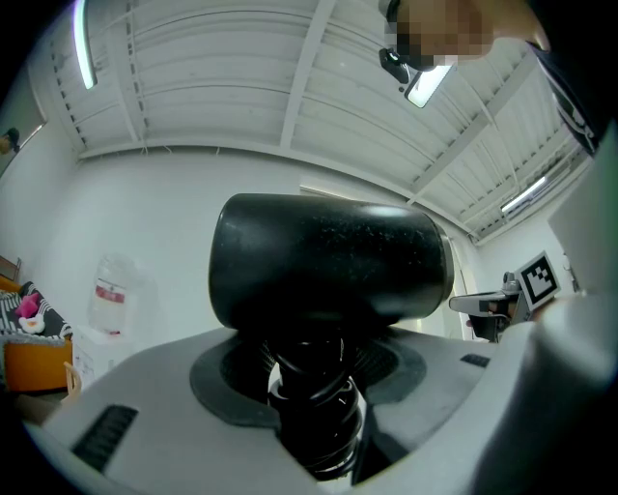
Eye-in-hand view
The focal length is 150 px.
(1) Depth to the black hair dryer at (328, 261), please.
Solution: 7.0cm
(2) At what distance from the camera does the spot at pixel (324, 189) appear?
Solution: 169.2cm
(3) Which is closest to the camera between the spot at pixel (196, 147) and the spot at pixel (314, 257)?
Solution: the spot at pixel (314, 257)
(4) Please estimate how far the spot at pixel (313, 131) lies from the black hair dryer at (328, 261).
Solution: 178.8cm
